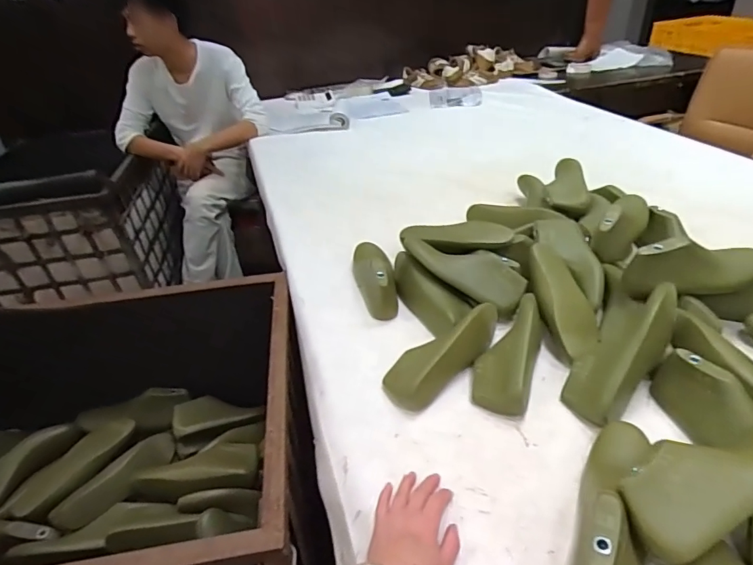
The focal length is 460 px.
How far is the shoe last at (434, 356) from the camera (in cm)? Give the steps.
Edge pixels: (392, 402), (492, 305)
Physical size ≈ 21.3 cm
Size in the image = sqrt((492 - 392)^2 + (402 - 305)^2) = 139 px
Depth = focal length * physical size / size in the image = 460 * 21.3 / 139 = 70.5 cm
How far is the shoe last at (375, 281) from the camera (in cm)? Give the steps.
Edge pixels: (363, 242), (389, 320)
Physical size ≈ 15.8 cm
Size in the image = sqrt((389 - 363)^2 + (320 - 242)^2) = 82 px
Depth = focal length * physical size / size in the image = 460 * 15.8 / 82 = 88.6 cm
